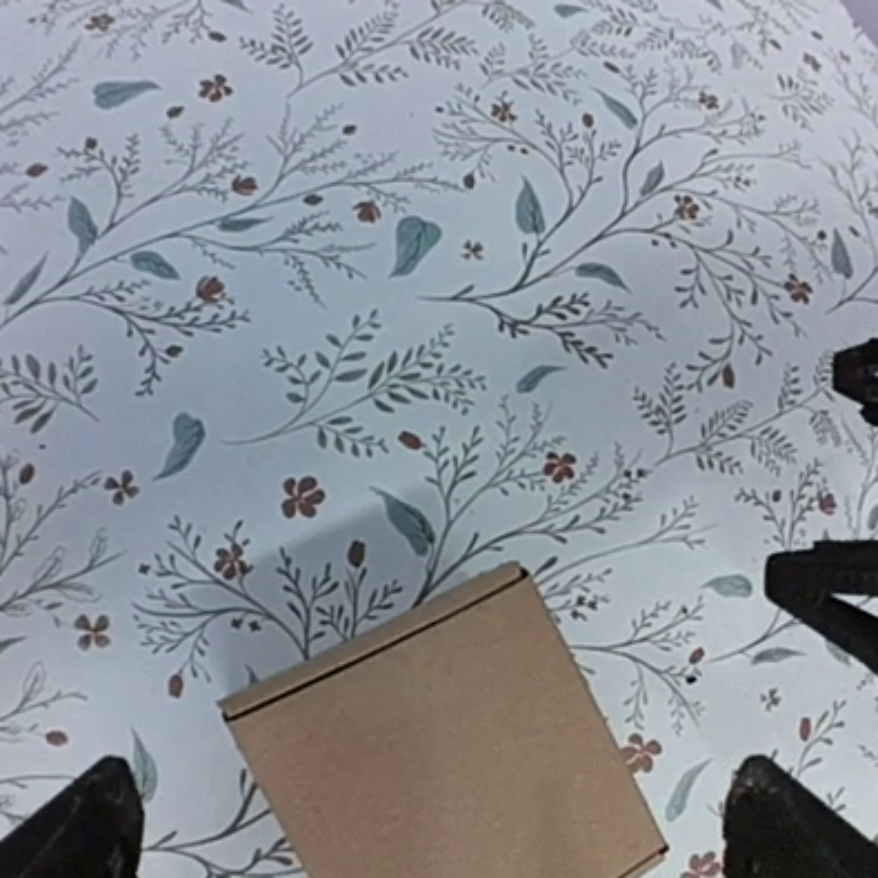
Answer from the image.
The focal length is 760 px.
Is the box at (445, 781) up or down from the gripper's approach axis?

down

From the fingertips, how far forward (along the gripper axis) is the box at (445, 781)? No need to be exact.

8 centimetres

